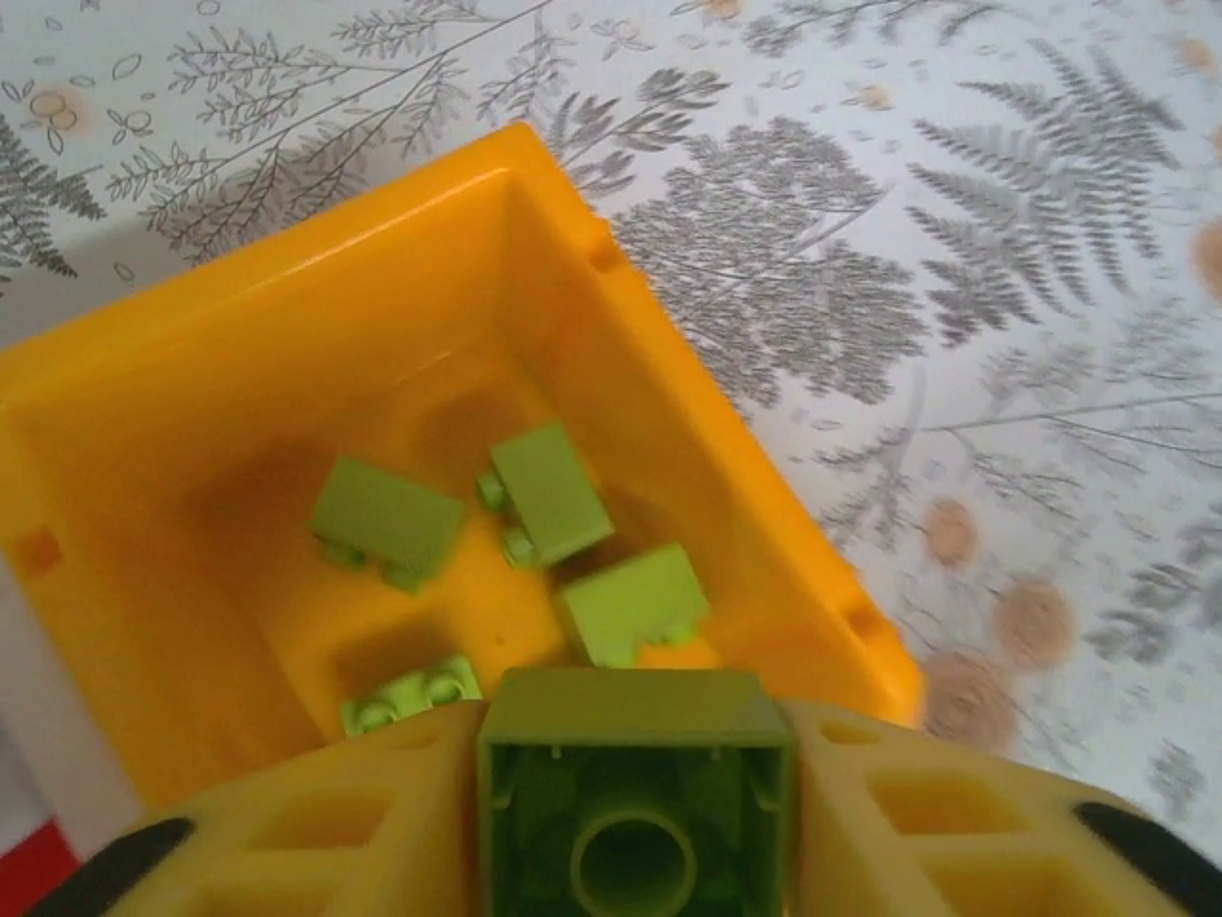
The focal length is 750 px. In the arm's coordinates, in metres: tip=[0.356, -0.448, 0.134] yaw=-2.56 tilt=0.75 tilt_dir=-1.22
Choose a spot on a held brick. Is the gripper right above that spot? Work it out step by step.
Held brick: at (631, 705)
Going straight down, the gripper lands at: (631, 731)
Error right in the image ≈ -0.003 m
Error up in the image ≈ 0.003 m
Image right, in the arm's axes = (cos(yaw), sin(yaw)) = (cos(-2.56), sin(-2.56)) = (-0.836, -0.549)
Image up, in the arm's axes = (-sin(yaw), cos(yaw)) = (0.549, -0.836)
Move = error right × image right + error up × image up = -0.003 × (-0.836, -0.549) + 0.003 × (0.549, -0.836) = (0.004, -0.001) m
Target = tip + move = (0.356, -0.448) + (0.004, -0.001) = (0.360, -0.449) m
Distance to move = √(0.004² + (-0.001)²) = 0.004 m
Lined up (within 0.02 m)? 0.004 < 0.02, so yes
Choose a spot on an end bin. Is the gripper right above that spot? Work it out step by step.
End bin: at (230, 325)
Going straight down, the gripper lands at: (631, 731)
Error right in the image ≈ -0.066 m
Error up in the image ≈ 0.069 m
Image right, in the arm's axes = (cos(yaw), sin(yaw)) = (cos(-2.56), sin(-2.56)) = (-0.836, -0.549)
Image up, in the arm's axes = (-sin(yaw), cos(yaw)) = (0.549, -0.836)
Move = error right × image right + error up × image up = -0.066 × (-0.836, -0.549) + 0.069 × (0.549, -0.836) = (0.093, -0.021) m
Target = tip + move = (0.356, -0.448) + (0.093, -0.021) = (0.449, -0.469) m
Distance to move = √(0.093² + (-0.021)²) = 0.095 m
Lined up (within 0.02 m)? 0.095 ≥ 0.02, so no
